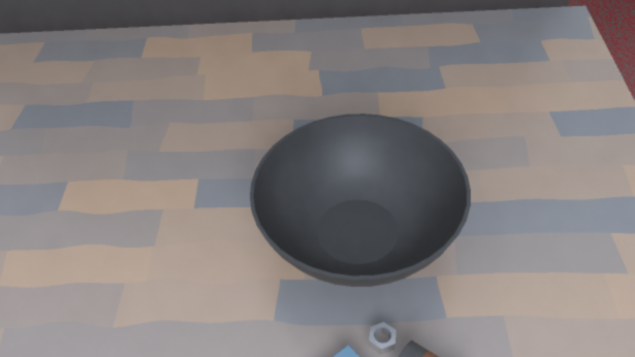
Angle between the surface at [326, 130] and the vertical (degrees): 17
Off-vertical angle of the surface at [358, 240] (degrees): 90
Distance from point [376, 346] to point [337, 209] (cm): 13.7
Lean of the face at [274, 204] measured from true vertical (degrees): 33
